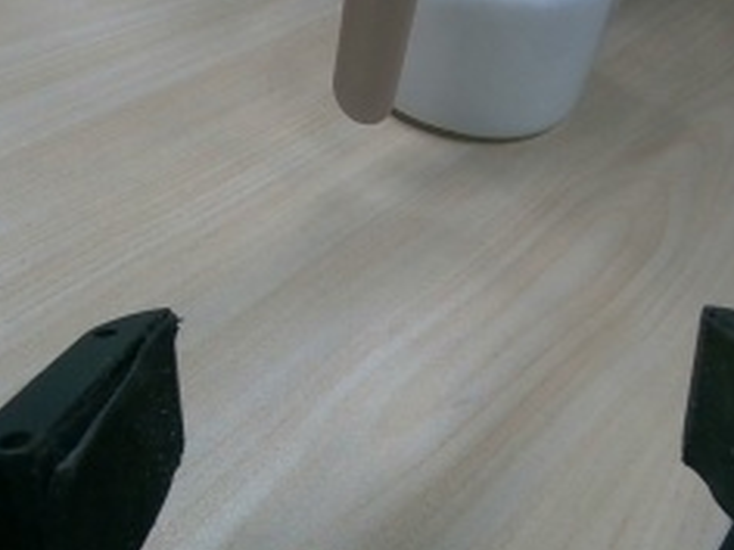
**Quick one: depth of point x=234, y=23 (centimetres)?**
Estimated at 24.0 cm.

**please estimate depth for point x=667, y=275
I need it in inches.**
Roughly 7.3 in.

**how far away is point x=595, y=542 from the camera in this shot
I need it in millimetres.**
I'd say 133 mm.

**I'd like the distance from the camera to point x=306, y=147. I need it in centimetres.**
I'd say 20.1 cm.

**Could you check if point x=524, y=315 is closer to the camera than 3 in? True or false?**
False

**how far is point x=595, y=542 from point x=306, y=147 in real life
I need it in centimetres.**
It's about 13.1 cm.

